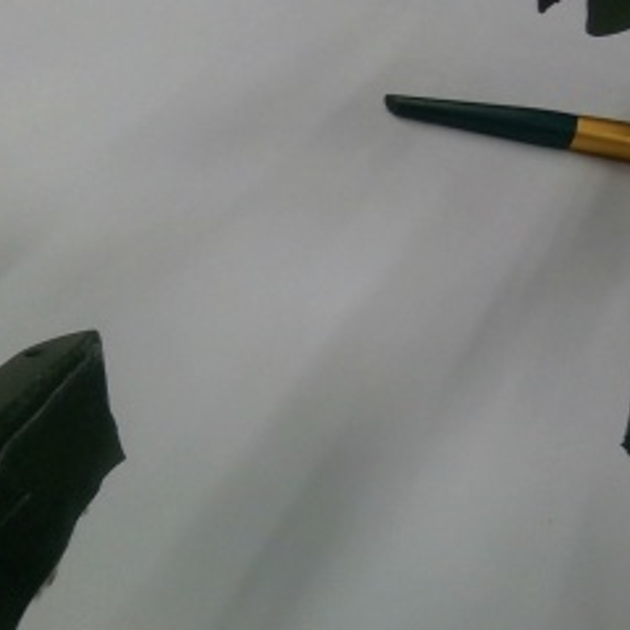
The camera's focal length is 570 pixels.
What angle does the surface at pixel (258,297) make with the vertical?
90 deg

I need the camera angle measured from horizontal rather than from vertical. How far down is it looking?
54 deg

